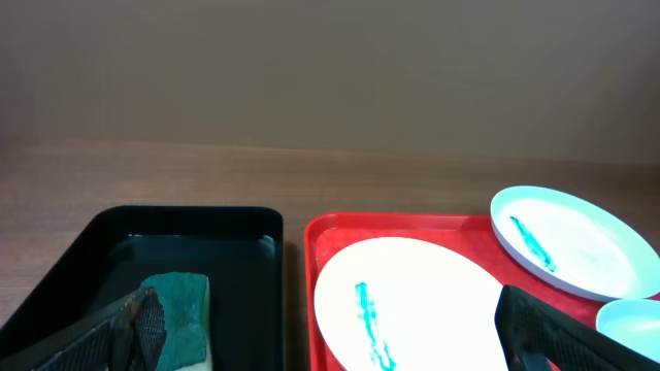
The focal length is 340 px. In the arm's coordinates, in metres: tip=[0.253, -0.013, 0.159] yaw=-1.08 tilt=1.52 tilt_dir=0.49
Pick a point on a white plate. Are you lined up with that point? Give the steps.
White plate: pixel (395, 278)
Going straight down, the gripper lands: below the picture
Offset right in the picture ≈ 0.082 m
Offset up in the picture ≈ 0.185 m
Picture right, in the arm's axes = (cos(yaw), sin(yaw)) = (cos(-1.08), sin(-1.08)) = (0.471, -0.882)
Picture up, in the arm's axes = (-sin(yaw), cos(yaw)) = (0.882, 0.471)
Move = offset right × picture right + offset up × picture up = 0.082 × (0.471, -0.882) + 0.185 × (0.882, 0.471) = (0.202, 0.015) m
Target = tip + move = (0.253, -0.013) + (0.202, 0.015) = (0.455, 0.002) m
Distance to move = √(0.202² + 0.015²) = 0.203 m
Lined up (within 0.02 m)? 0.203 ≥ 0.02, so no
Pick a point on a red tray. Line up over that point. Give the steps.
Red tray: pixel (461, 232)
Going straight down, the gripper lands: below the picture
Offset right in the picture ≈ 0.183 m
Offset up in the picture ≈ 0.279 m
Picture right, in the arm's axes = (cos(yaw), sin(yaw)) = (cos(-1.08), sin(-1.08)) = (0.471, -0.882)
Picture up, in the arm's axes = (-sin(yaw), cos(yaw)) = (0.882, 0.471)
Move = offset right × picture right + offset up × picture up = 0.183 × (0.471, -0.882) + 0.279 × (0.882, 0.471) = (0.332, -0.030) m
Target = tip + move = (0.253, -0.013) + (0.332, -0.030) = (0.585, -0.043) m
Distance to move = √(0.332² + (-0.030)²) = 0.333 m
Lined up to begin with (within 0.02 m)? 0.333 ≥ 0.02, so no
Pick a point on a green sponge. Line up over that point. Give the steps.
Green sponge: pixel (182, 288)
Going straight down, the gripper lands: below the picture
Offset right in the picture ≈ -0.107 m
Offset up in the picture ≈ 0.129 m
Picture right, in the arm's axes = (cos(yaw), sin(yaw)) = (cos(-1.08), sin(-1.08)) = (0.471, -0.882)
Picture up, in the arm's axes = (-sin(yaw), cos(yaw)) = (0.882, 0.471)
Move = offset right × picture right + offset up × picture up = -0.107 × (0.471, -0.882) + 0.129 × (0.882, 0.471) = (0.063, 0.155) m
Target = tip + move = (0.253, -0.013) + (0.063, 0.155) = (0.316, 0.142) m
Distance to move = √(0.063² + 0.155²) = 0.167 m
Lined up to begin with (within 0.02 m)? 0.167 ≥ 0.02, so no
